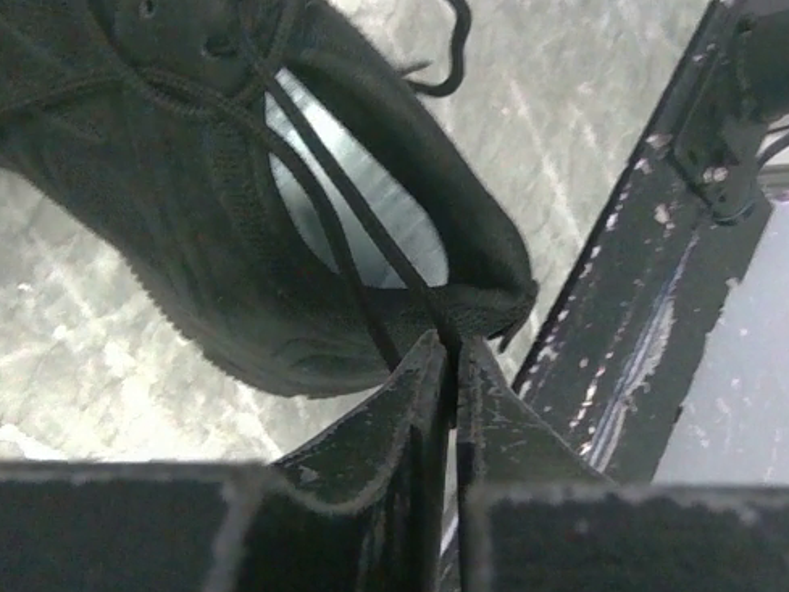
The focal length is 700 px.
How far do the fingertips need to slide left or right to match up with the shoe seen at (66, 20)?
Left 3.4 inches.
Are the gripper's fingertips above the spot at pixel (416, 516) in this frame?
Yes.
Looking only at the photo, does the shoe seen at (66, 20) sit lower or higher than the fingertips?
Higher.
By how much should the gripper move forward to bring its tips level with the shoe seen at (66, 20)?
Around 2.1 inches.
